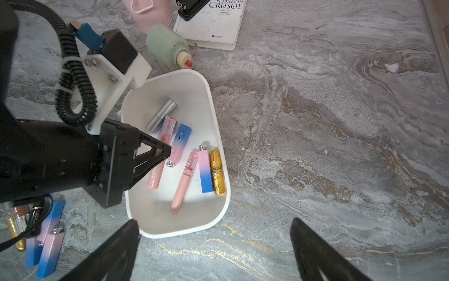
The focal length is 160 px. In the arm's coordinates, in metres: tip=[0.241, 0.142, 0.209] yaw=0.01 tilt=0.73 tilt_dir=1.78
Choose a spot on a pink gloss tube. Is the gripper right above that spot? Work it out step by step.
Pink gloss tube: at (183, 186)
Where the gripper would land: (236, 197)
Gap right in the image ~ -0.096 m
Gap up in the image ~ 0.017 m
Image right, in the arm's axes = (cos(yaw), sin(yaw)) = (cos(0.01), sin(0.01)) = (1.000, 0.010)
Image up, in the arm's axes = (-sin(yaw), cos(yaw)) = (-0.010, 1.000)
Move = gap right * image right + gap up * image up = -0.096 * (1.000, 0.010) + 0.017 * (-0.010, 1.000) = (-0.096, 0.016) m
Target = tip + move = (0.241, 0.142) + (-0.096, 0.016) = (0.145, 0.158) m
Distance to move = sqrt((-0.096)**2 + 0.016**2) = 0.097 m
Lined up (within 0.02 m)? 0.097 >= 0.02, so no
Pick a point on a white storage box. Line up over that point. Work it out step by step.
White storage box: at (183, 85)
Where the gripper would land: (236, 197)
Gap right in the image ~ -0.097 m
Gap up in the image ~ 0.197 m
Image right, in the arm's axes = (cos(yaw), sin(yaw)) = (cos(0.01), sin(0.01)) = (1.000, 0.010)
Image up, in the arm's axes = (-sin(yaw), cos(yaw)) = (-0.010, 1.000)
Move = gap right * image right + gap up * image up = -0.097 * (1.000, 0.010) + 0.197 * (-0.010, 1.000) = (-0.099, 0.196) m
Target = tip + move = (0.241, 0.142) + (-0.099, 0.196) = (0.142, 0.338) m
Distance to move = sqrt((-0.099)**2 + 0.196**2) = 0.220 m
Lined up before moving (within 0.02 m)? 0.220 >= 0.02, so no
